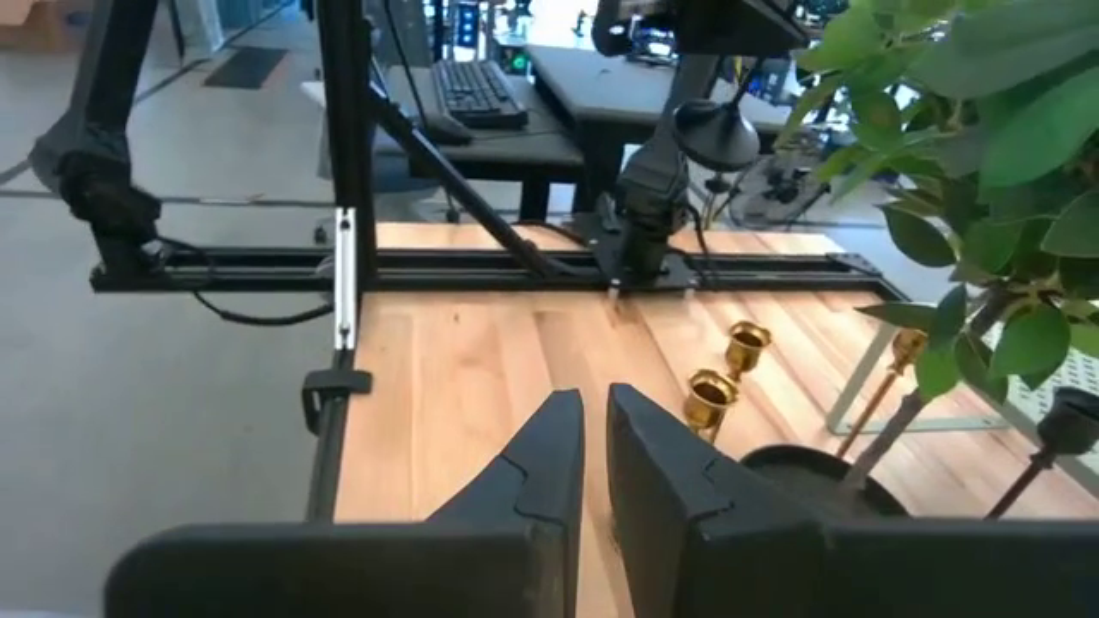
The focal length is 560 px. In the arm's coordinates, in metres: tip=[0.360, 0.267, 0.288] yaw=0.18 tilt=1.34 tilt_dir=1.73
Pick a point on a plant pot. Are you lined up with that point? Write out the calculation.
Plant pot: pixel (807, 471)
Spot straight below the gripper: below the image
Gap right in the image ≈ 0.200 m
Gap up in the image ≈ 0.186 m
Image right, in the arm's axes = (cos(yaw), sin(yaw)) = (cos(0.18), sin(0.18)) = (0.984, 0.179)
Image up, in the arm's axes = (-sin(yaw), cos(yaw)) = (-0.179, 0.984)
Move = gap right × image right + gap up × image up = 0.200 × (0.984, 0.179) + 0.186 × (-0.179, 0.984) = (0.164, 0.219) m
New position = tip + move = (0.360, 0.267) + (0.164, 0.219) = (0.524, 0.486) m
Length of the move = √(0.164² + 0.219²) = 0.274 m
Lined up (within 0.02 m)? 0.274 ≥ 0.02, so no
